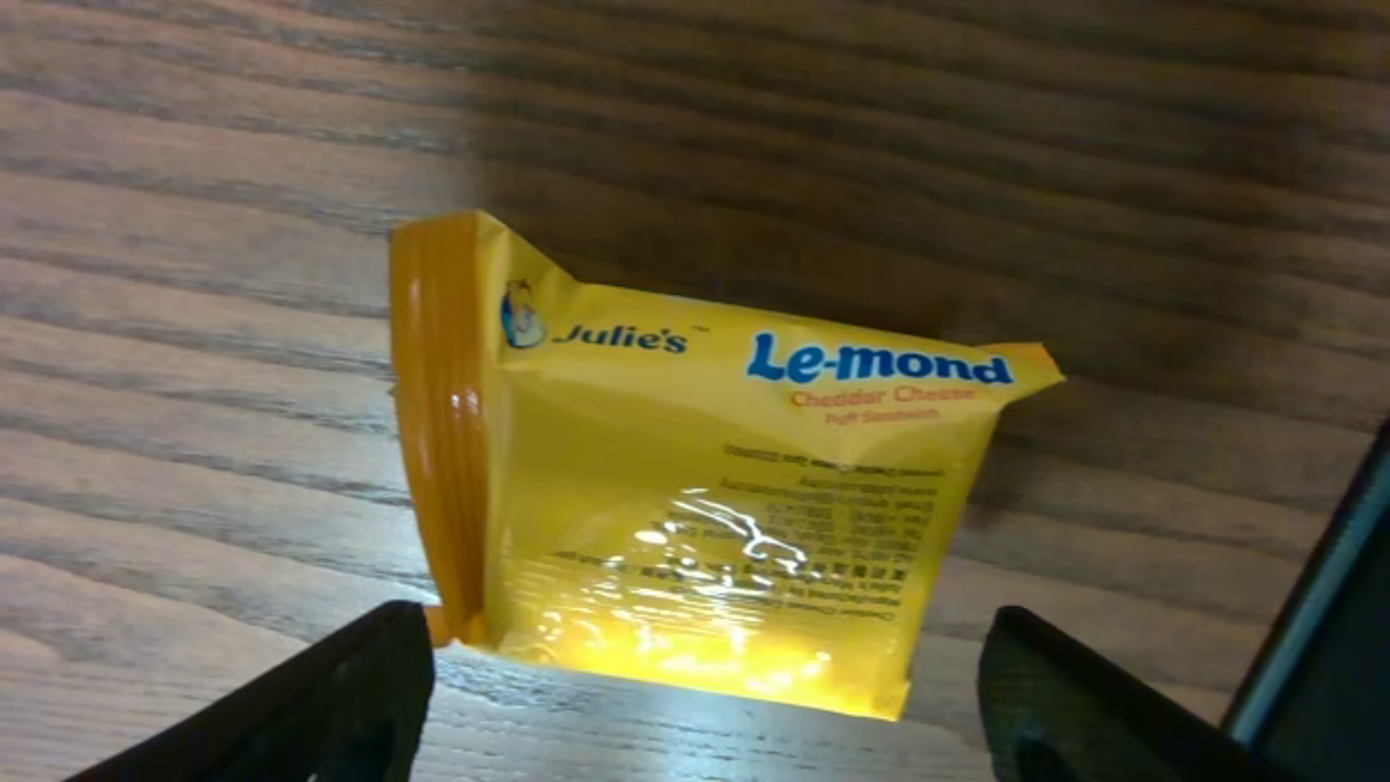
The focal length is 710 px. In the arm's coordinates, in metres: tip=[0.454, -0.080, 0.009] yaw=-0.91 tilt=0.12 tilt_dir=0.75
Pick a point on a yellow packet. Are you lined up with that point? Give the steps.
Yellow packet: pixel (691, 463)
Going straight down, the gripper lands at: (692, 641)
Offset right in the image ≈ 0.000 m
Offset up in the image ≈ 0.031 m
Image right, in the arm's axes = (cos(yaw), sin(yaw)) = (cos(-0.91), sin(-0.91)) = (0.614, -0.790)
Image up, in the arm's axes = (-sin(yaw), cos(yaw)) = (0.790, 0.614)
Move = offset right × image right + offset up × image up = 0.000 × (0.614, -0.790) + 0.031 × (0.790, 0.614) = (0.024, 0.019) m
Goal = tip + move = (0.454, -0.080) + (0.024, 0.019) = (0.478, -0.061) m
Length of the move = √(0.024² + 0.019²) = 0.031 m
Lined up (within 0.02 m)? 0.031 ≥ 0.02, so no
